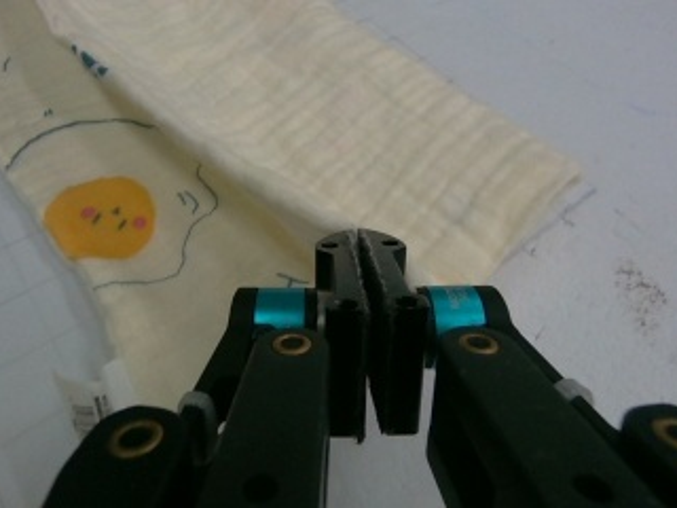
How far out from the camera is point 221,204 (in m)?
0.158

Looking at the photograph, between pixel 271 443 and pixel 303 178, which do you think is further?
pixel 303 178

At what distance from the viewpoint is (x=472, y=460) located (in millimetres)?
64

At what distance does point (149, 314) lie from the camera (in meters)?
0.133

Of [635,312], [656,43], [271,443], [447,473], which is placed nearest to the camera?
[271,443]

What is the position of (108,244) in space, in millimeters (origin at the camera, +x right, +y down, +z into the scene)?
(-74, -3, 144)

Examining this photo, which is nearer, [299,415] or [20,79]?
[299,415]

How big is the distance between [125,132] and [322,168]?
3.00 inches

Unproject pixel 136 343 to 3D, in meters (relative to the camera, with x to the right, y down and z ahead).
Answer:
(-0.058, 0.026, 0.128)

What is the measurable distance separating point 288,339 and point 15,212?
128mm

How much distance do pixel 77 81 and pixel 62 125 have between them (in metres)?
0.025

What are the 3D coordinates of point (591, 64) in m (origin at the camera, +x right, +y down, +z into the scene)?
(0.126, -0.094, 0.236)

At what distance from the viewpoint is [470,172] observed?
0.589ft

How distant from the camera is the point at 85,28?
195mm

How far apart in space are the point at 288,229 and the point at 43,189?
3.51 inches

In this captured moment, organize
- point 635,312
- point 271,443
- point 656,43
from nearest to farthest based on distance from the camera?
point 271,443, point 635,312, point 656,43

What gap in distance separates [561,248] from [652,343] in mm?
40

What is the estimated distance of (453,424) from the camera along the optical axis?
0.069 meters

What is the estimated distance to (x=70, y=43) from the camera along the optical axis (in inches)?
7.37

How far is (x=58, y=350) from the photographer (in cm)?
12.4

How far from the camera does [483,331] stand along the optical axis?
7.5 cm

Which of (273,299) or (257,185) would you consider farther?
(257,185)

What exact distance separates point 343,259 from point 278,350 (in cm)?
3.2
